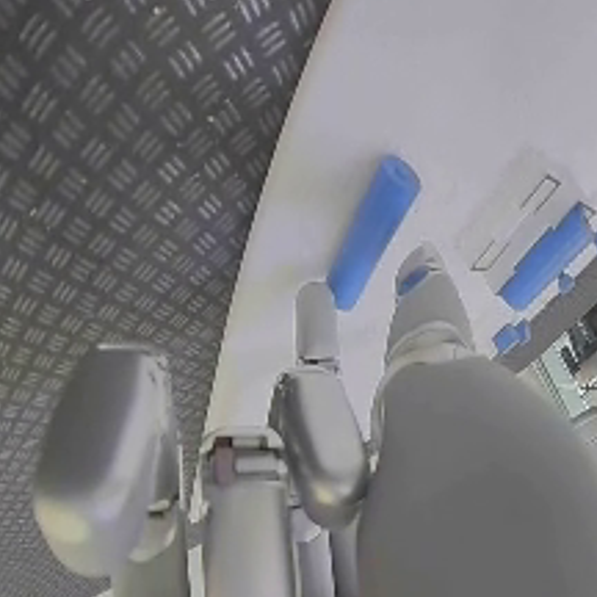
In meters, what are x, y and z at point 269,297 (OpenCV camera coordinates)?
(-0.011, 0.000, 0.148)

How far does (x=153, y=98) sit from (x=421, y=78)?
7.2 cm

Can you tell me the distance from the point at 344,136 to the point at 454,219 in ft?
0.255

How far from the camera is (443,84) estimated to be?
0.106 m

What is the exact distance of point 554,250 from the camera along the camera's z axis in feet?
0.566

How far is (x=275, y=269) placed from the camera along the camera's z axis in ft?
0.454

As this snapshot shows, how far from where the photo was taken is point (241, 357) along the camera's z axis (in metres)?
0.169

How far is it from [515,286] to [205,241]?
0.176 m

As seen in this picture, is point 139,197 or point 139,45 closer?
point 139,45

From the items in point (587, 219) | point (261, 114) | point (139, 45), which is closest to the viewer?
point (139, 45)

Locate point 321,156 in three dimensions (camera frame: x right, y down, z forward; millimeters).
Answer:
(6, -34, 111)

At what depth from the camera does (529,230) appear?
170 mm

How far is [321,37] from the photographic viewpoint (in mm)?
87

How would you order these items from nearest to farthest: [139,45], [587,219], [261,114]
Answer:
1. [139,45]
2. [261,114]
3. [587,219]

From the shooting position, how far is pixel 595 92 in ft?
0.424

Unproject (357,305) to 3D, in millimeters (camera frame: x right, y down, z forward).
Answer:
(28, 3, 180)

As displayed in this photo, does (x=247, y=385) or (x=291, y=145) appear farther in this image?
(x=247, y=385)

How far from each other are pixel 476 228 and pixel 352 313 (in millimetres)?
72

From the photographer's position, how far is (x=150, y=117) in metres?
0.087

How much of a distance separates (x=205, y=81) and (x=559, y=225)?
18.0 cm

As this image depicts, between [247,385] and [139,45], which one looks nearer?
[139,45]

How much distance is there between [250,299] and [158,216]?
1.88 inches

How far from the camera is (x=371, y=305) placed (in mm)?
185
